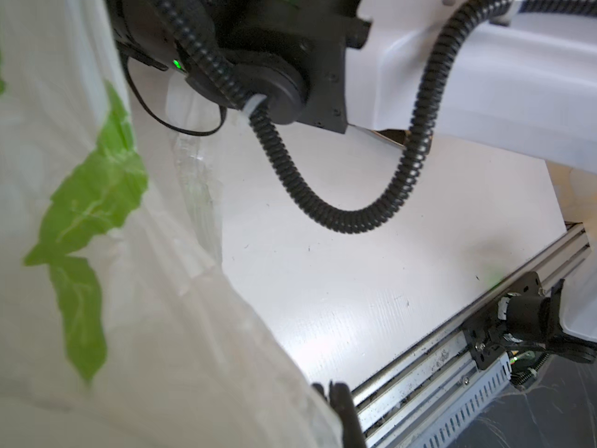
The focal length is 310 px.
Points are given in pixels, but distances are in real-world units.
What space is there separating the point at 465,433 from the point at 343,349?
222mm

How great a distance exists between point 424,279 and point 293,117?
1.117 feet

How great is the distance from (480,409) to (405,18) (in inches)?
19.20

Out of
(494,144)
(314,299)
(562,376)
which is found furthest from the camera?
(562,376)

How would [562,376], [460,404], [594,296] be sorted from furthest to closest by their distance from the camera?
[562,376]
[460,404]
[594,296]

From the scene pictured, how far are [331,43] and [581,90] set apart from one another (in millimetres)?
93

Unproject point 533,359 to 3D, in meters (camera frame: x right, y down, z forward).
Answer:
(0.383, 0.206, 0.462)

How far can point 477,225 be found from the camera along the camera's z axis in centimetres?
46.5

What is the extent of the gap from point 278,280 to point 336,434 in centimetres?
27.2

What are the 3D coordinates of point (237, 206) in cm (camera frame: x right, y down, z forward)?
(-6.2, -1.7, 33.7)

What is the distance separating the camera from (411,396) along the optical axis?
0.383 meters

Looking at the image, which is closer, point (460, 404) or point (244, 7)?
point (244, 7)

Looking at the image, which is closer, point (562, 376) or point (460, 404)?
point (460, 404)

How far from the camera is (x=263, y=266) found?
0.338 m

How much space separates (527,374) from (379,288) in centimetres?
30.7

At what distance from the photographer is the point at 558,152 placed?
0.126m

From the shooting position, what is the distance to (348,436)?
7.0cm

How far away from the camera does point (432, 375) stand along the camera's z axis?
1.312ft

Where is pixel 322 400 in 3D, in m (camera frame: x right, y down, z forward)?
(0.007, 0.044, 0.082)

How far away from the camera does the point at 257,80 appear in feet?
0.445

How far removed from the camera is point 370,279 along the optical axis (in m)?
0.382

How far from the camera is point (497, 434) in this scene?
1.368 feet
